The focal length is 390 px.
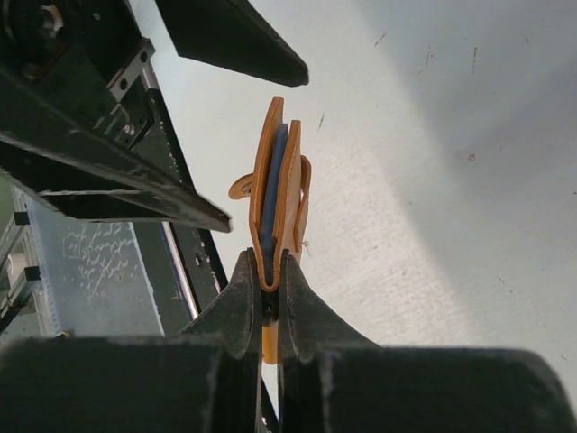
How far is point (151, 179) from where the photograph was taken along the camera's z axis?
5.58 inches

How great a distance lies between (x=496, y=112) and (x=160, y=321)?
0.404m

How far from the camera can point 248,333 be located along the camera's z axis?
77mm

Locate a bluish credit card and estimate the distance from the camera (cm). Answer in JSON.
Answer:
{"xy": [272, 189], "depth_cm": 13.1}

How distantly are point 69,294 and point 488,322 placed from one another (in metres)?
0.648

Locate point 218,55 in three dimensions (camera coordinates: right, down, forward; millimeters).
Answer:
(-37, -84, 201)

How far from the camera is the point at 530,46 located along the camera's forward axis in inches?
8.48

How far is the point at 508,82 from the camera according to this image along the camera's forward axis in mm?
223

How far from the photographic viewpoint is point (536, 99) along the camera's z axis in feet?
0.703

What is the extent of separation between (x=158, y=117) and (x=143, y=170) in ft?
1.122

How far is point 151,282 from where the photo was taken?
0.472 m

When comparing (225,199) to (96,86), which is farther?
(225,199)

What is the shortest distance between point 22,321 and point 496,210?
985 mm

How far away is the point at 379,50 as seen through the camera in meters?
0.273

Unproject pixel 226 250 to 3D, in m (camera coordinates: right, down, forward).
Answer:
(-0.062, 0.034, 0.386)

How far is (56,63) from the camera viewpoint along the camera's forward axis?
15.1cm

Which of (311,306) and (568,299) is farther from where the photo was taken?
(568,299)

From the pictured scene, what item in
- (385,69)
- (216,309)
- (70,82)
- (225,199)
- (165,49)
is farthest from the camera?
(165,49)
